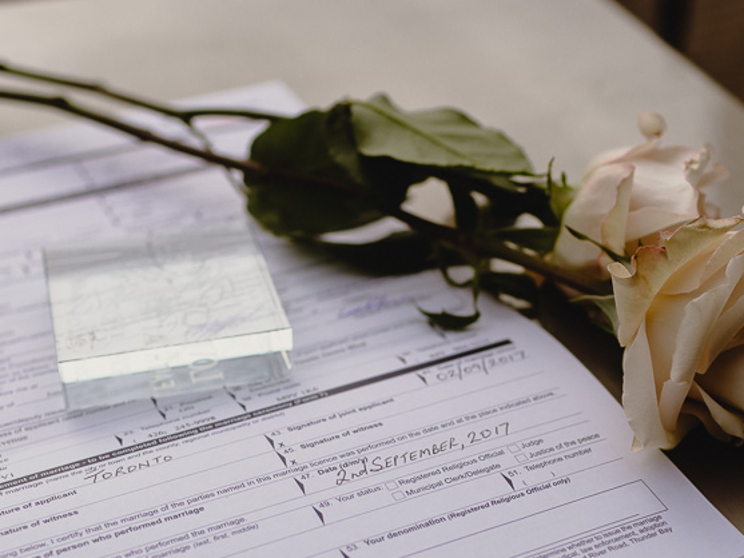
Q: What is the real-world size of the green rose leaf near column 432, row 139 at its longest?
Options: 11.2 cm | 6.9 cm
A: 6.9 cm
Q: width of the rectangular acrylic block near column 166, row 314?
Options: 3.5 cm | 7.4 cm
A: 7.4 cm
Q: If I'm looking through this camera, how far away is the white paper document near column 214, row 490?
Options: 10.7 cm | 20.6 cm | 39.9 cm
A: 39.9 cm
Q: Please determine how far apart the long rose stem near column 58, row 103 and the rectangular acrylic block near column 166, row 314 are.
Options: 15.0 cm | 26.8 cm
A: 15.0 cm
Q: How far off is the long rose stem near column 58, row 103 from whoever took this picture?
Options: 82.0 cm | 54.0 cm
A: 54.0 cm
